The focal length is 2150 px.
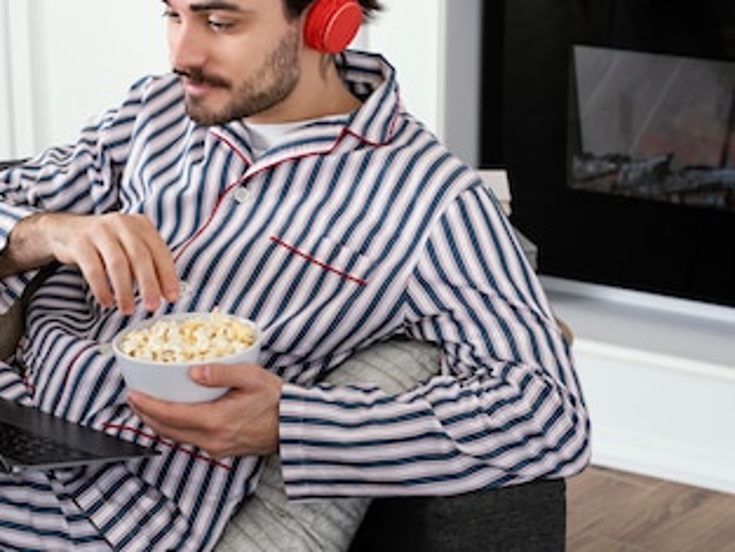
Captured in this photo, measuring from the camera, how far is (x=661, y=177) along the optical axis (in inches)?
140

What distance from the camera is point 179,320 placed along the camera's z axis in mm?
2068

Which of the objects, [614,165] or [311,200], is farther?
[614,165]

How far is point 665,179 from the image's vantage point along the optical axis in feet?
11.6

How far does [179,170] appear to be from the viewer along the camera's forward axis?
2357mm

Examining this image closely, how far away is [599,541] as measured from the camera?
10.4 feet

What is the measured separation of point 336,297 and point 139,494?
282 mm

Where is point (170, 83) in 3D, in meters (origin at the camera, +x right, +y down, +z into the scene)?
(-0.22, -0.22, 2.43)

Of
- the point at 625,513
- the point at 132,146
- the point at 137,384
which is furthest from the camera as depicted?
the point at 625,513

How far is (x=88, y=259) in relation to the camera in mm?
2188

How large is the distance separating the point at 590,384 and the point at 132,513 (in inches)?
58.0

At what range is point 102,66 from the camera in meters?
3.92

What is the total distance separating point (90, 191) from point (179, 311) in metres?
0.27

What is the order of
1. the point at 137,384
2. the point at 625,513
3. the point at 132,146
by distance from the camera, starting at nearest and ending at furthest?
the point at 137,384 < the point at 132,146 < the point at 625,513

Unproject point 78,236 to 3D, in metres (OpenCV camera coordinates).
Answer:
(-0.30, -0.04, 2.22)

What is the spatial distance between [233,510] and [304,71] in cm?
47

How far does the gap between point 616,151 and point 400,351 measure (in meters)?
1.50

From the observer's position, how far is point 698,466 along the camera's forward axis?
11.1 ft

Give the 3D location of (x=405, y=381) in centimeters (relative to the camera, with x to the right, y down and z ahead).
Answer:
(4, 10, 213)

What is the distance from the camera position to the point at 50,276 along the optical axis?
2451 millimetres

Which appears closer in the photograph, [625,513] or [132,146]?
[132,146]

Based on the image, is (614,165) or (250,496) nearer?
(250,496)

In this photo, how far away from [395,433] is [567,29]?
62.9 inches
